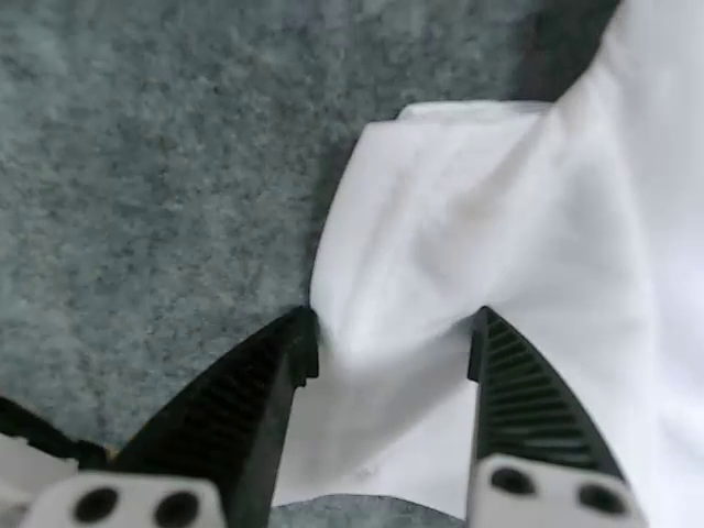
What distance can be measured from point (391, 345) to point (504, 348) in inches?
1.12

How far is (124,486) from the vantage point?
0.075 m

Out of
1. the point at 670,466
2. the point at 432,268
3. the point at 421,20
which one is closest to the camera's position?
the point at 421,20

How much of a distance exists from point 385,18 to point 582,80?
3.9 centimetres

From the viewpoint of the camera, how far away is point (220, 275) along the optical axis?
12.0 cm

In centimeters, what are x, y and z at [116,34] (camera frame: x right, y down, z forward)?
(-4.3, -4.2, 9.5)

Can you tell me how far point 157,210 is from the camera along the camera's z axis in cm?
11.2

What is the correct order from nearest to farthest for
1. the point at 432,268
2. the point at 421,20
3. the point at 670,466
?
the point at 421,20
the point at 432,268
the point at 670,466

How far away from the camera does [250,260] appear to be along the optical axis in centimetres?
11.7

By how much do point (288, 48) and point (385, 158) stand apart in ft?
0.093

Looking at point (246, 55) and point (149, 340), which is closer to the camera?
point (246, 55)

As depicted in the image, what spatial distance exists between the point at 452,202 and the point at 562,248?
0.028 m

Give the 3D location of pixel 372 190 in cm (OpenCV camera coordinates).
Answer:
(0.6, -1.4, 10.7)

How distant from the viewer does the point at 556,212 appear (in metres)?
0.108

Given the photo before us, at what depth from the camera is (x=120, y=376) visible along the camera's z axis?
13.7 cm

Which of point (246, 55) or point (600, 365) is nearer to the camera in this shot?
point (246, 55)

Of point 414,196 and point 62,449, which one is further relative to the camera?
point 62,449

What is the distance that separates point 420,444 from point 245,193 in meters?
0.084

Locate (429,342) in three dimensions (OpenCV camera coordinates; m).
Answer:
(0.021, 0.021, 0.123)

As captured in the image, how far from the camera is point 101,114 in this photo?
0.102m

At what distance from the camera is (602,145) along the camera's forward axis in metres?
0.100

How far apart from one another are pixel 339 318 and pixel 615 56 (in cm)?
7.9

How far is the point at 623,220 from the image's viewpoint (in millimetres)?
107
